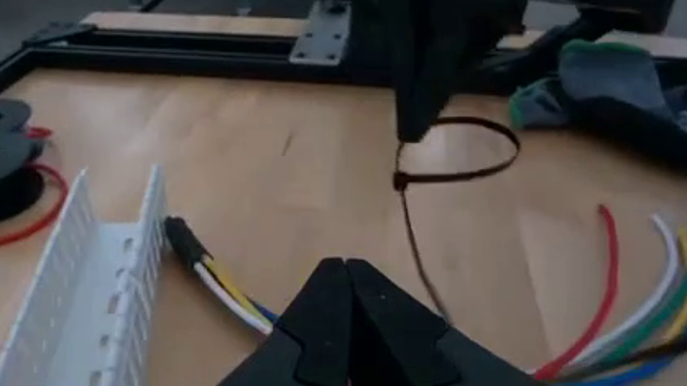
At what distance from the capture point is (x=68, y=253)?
28.9cm

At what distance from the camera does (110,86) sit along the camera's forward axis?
0.512 m

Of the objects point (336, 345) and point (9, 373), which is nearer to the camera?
point (336, 345)

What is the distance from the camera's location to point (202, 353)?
0.884 ft

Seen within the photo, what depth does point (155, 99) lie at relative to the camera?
0.492 m

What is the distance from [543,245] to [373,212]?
109mm

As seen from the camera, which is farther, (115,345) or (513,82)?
(513,82)

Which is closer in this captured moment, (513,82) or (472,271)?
(472,271)

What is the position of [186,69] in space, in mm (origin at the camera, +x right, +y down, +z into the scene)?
(-160, -125, 528)

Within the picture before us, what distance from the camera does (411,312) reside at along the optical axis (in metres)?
0.082

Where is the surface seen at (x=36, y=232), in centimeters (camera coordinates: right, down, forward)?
(-20.4, 2.6, 33.8)

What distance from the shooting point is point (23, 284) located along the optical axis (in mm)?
301

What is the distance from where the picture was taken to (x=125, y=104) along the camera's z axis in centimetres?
48.2

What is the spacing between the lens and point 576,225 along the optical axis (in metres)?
0.363

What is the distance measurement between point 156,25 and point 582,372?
585 mm

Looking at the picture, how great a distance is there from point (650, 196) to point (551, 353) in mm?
177

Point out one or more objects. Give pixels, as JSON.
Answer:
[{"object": "white slotted cable duct", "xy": [86, 296]}]

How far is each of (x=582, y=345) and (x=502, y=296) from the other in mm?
48
